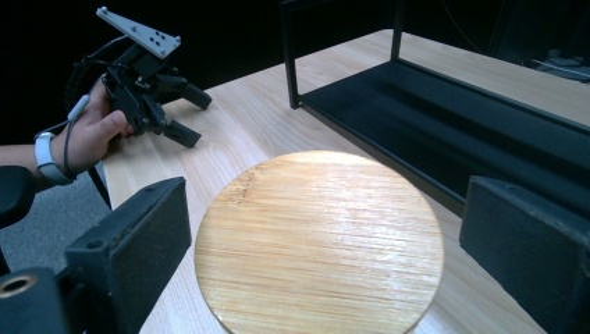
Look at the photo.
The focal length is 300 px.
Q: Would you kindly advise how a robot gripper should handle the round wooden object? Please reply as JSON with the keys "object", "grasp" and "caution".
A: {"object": "round wooden disc", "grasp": "close the jaws evenly on opposite sides of the rim", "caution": "use moderate force so it does not slip or get scratched"}
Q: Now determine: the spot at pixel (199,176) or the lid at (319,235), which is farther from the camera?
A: the spot at pixel (199,176)
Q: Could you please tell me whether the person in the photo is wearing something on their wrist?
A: Yes, a pale band.
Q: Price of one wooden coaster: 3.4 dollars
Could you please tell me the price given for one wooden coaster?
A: 3.4 dollars
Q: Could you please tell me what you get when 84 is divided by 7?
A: 12
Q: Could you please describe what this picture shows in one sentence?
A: A round wooden piece sits between two dark gripper jaws above a light wood table, with a black rack on the right and a person's hand holding a black gripper-like device on the left.
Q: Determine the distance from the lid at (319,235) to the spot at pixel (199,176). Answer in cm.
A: 28.5 cm
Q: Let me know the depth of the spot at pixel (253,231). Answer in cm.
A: 8.6 cm
